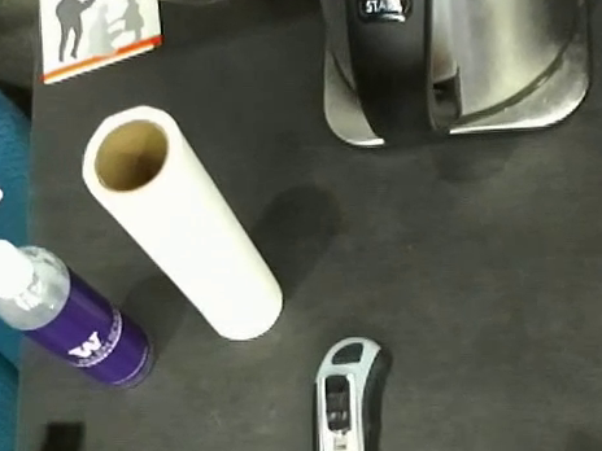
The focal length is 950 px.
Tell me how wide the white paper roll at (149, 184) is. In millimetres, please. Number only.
51

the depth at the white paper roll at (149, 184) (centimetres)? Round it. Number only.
46

